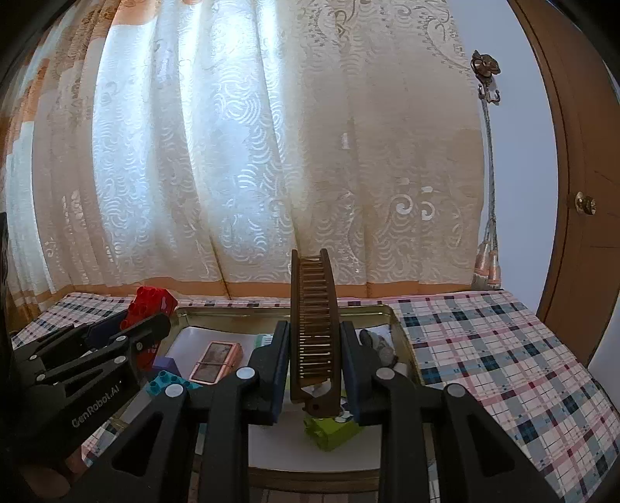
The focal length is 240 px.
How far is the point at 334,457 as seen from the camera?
0.143m

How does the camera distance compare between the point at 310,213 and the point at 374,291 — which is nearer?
the point at 310,213

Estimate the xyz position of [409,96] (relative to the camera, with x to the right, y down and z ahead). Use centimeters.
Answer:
(13.5, -23.8, 25.0)

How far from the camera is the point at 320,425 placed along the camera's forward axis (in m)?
0.146

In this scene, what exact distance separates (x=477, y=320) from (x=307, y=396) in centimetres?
32.0

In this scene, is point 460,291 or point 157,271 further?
point 157,271

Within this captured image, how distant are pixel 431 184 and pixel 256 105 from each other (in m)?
0.276

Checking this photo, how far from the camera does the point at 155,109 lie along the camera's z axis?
0.275 m

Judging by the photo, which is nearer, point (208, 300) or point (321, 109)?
point (321, 109)

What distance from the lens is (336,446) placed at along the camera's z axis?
0.150 meters

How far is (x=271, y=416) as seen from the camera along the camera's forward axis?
0.064 meters

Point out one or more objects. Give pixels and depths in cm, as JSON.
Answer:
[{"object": "small purple block", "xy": [167, 366], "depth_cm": 19.1}, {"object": "shallow metal tray", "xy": [399, 329], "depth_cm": 23.3}, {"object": "brown folding comb", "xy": [314, 321], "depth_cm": 11.7}, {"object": "pink-framed rectangular case", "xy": [217, 361], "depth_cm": 23.0}]

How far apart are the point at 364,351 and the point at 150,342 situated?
0.131m

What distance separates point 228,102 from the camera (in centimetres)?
27.1

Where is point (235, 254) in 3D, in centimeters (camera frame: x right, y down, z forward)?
(-13.0, -2.1, 38.6)

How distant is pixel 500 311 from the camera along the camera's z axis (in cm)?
29.9

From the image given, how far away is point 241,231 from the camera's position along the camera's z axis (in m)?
0.364

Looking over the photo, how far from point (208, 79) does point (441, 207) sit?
1.367 ft
